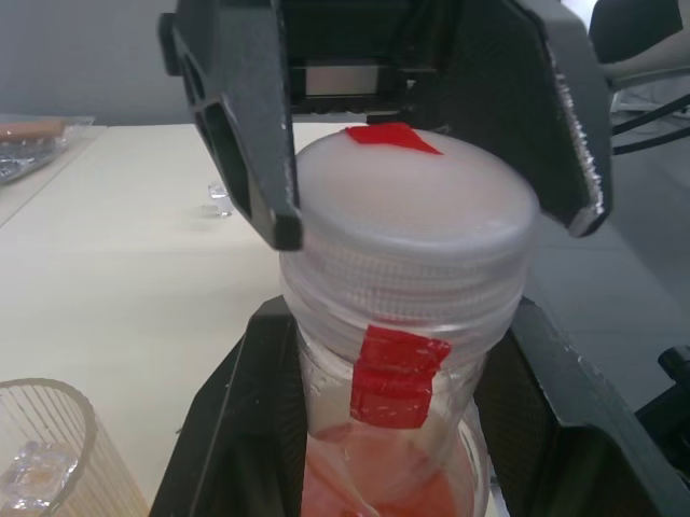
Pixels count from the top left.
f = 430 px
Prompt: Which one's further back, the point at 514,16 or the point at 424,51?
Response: The point at 424,51

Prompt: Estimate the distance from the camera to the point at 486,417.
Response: 7.1 centimeters

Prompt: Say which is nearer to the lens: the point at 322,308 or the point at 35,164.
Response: The point at 322,308

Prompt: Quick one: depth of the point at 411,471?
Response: 7.3 centimeters

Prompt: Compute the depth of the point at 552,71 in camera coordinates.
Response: 6.2 centimeters

